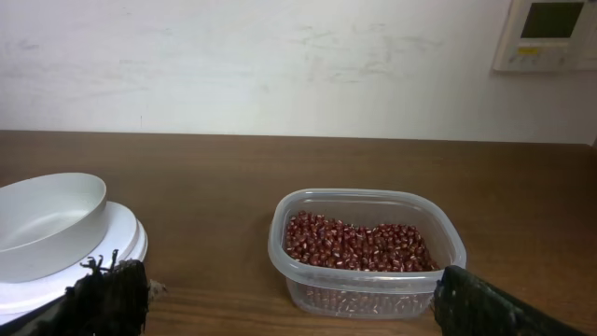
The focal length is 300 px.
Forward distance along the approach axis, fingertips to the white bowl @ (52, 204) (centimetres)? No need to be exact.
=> 20
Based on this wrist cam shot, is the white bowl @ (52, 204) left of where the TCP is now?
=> Yes
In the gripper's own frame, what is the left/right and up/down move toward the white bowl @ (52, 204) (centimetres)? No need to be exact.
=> 26 to the left, then 10 down
